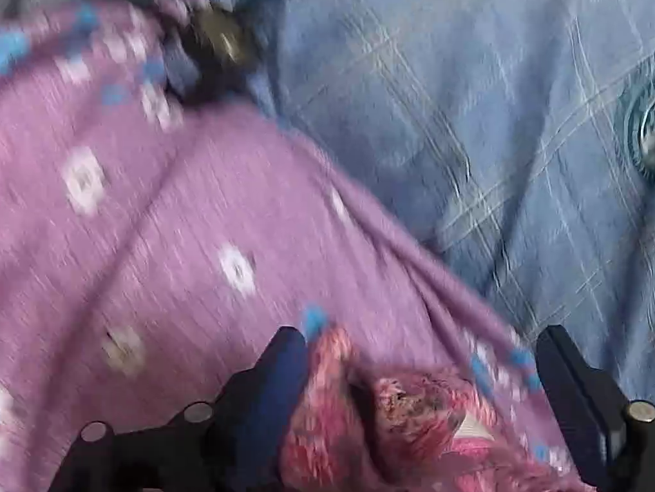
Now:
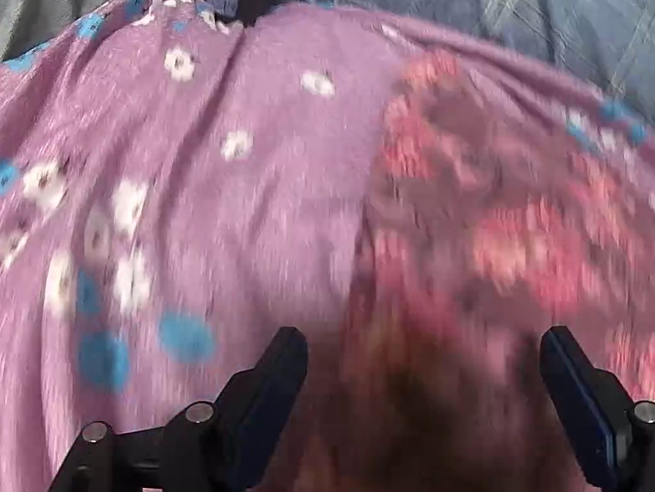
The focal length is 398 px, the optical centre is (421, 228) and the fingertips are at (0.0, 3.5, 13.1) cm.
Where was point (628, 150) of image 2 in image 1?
[518, 388]
